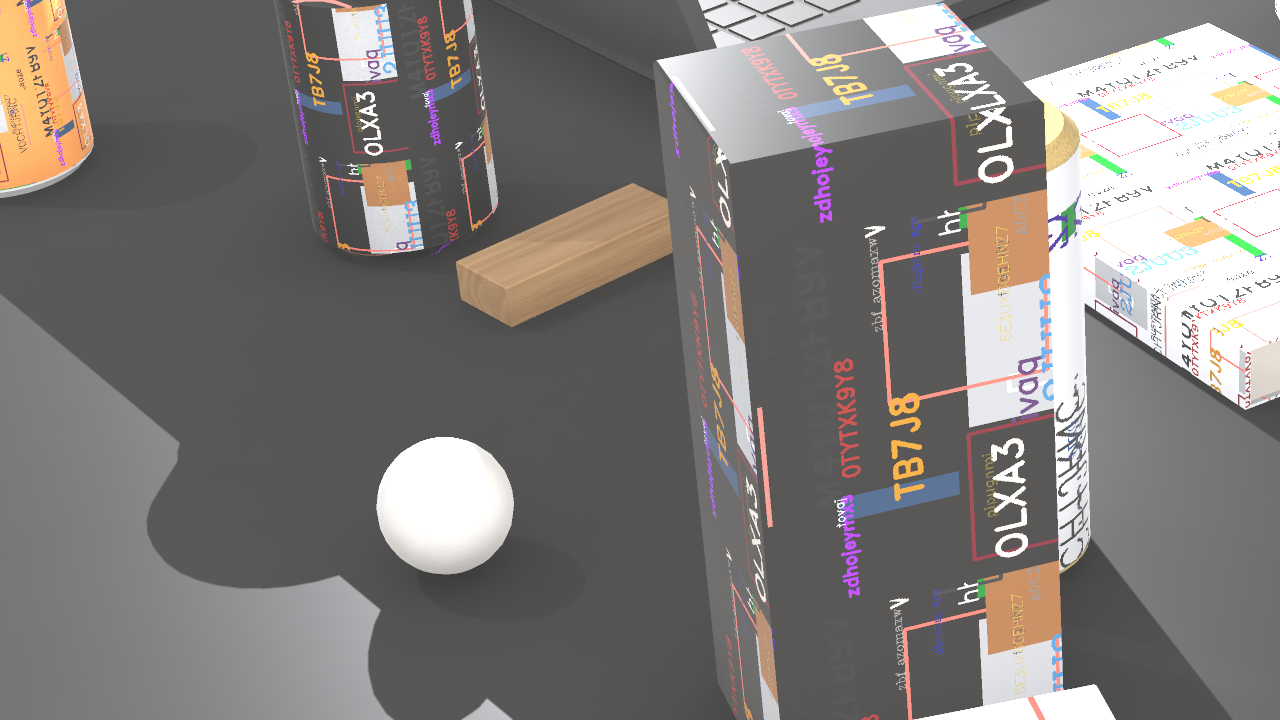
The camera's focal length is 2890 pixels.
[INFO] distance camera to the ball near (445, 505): 32 inches.
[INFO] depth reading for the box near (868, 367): 27 inches.
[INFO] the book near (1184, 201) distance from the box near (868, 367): 12 inches.
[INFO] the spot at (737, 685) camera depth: 30 inches.
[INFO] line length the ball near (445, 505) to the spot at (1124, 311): 10 inches.
